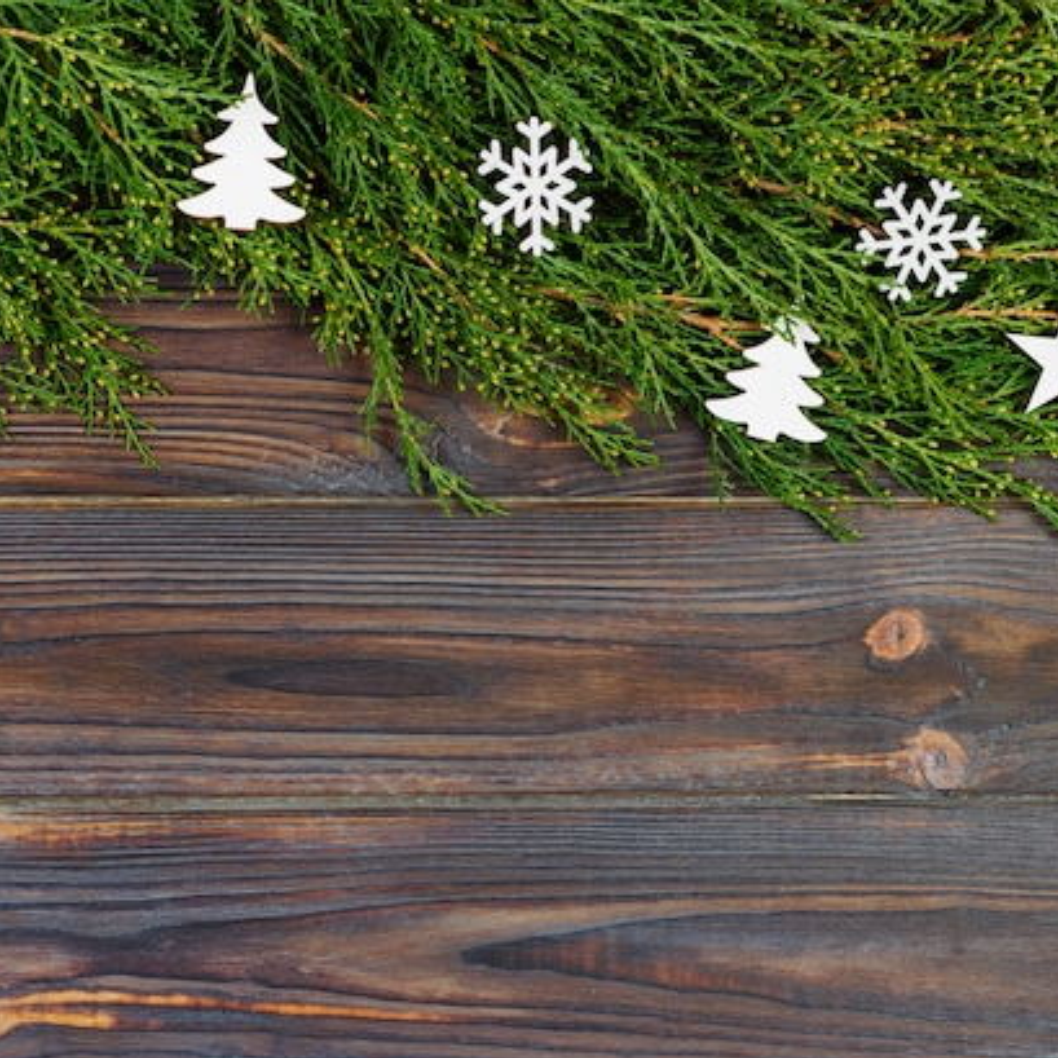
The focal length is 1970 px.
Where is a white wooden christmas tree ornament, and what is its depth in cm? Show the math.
Position in the image: (244, 172)
Endpoints: (241, 231), (249, 76)
Size in the image = √((249 - 241)² + (231 - 76)²) = 155 px
Real size ≈ 4.9 cm
Distance from the camera = focal length × real size / size in the image = 1970 × 4.9 / 155 = 62.3 cm
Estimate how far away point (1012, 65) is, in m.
0.627
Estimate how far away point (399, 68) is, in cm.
61.9
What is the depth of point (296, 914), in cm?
66.3
